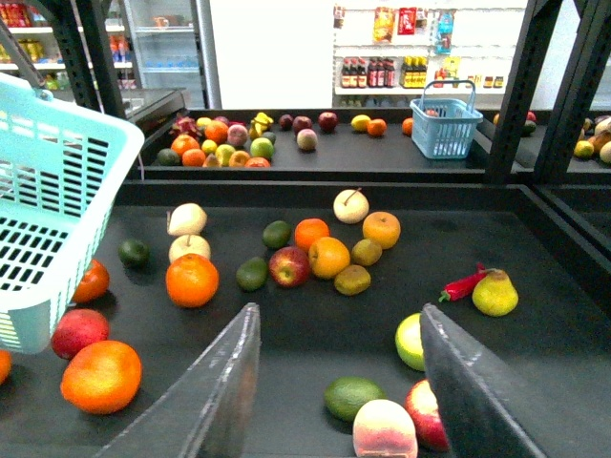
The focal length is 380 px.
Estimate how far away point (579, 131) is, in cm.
97.0
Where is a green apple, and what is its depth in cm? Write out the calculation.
Pixel: (408, 341)
Edges: (407, 318), (411, 366)
Size in pixels = sqrt((411 - 407)^2 + (366 - 318)^2) = 48 px
True size ≈ 7.2 cm
Distance from the camera = focal length * true size / size in pixels = 380 * 7.2 / 48 = 57.0 cm
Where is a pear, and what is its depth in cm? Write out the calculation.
Pixel: (495, 295)
Edges: (481, 280), (511, 309)
Size in pixels = sqrt((511 - 481)^2 + (309 - 280)^2) = 42 px
True size ≈ 7.0 cm
Distance from the camera = focal length * true size / size in pixels = 380 * 7.0 / 42 = 63.3 cm
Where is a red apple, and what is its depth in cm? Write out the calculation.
Pixel: (289, 262)
Edges: (284, 247), (294, 287)
Size in pixels = sqrt((294 - 284)^2 + (287 - 247)^2) = 41 px
True size ≈ 8.0 cm
Distance from the camera = focal length * true size / size in pixels = 380 * 8.0 / 41 = 74.1 cm
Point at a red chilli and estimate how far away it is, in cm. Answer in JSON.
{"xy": [456, 290], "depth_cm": 71.3}
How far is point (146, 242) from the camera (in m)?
0.899
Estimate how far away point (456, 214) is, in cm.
101.0
